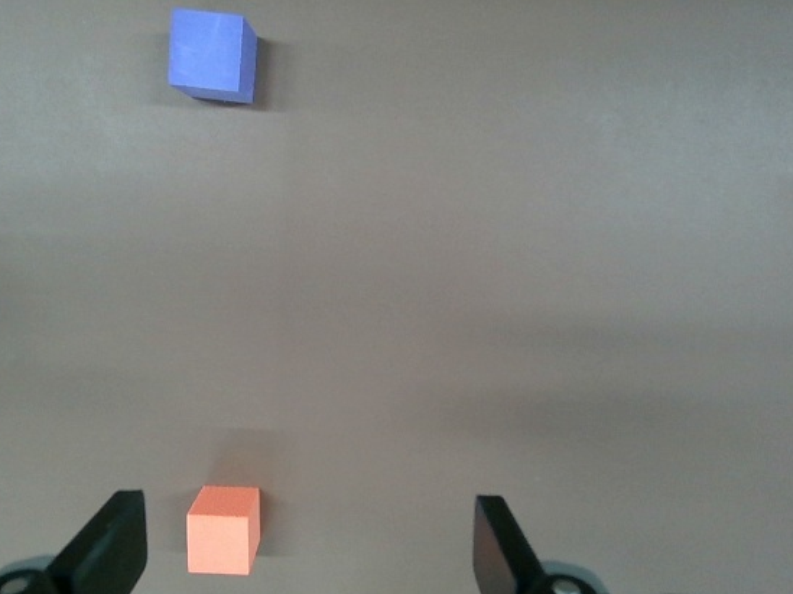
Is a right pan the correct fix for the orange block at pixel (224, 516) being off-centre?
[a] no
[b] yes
a
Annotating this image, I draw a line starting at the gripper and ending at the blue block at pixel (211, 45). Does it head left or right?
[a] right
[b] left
b
